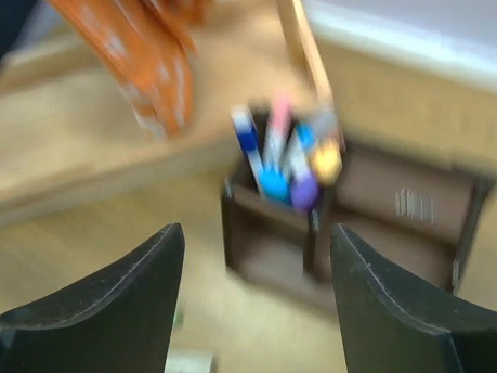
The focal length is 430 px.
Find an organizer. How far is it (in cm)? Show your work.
Position in the image: (415, 207)
Edge pixels: (222, 192), (467, 257)
Apparent size = sqrt((467 - 222)^2 + (257 - 192)^2) = 253 px
True size: about 18.5 cm
Distance = focal length * true size / apparent size = 430 * 18.5 / 253 = 31.4 cm
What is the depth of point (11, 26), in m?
0.398
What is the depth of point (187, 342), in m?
0.422
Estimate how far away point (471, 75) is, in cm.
50.9
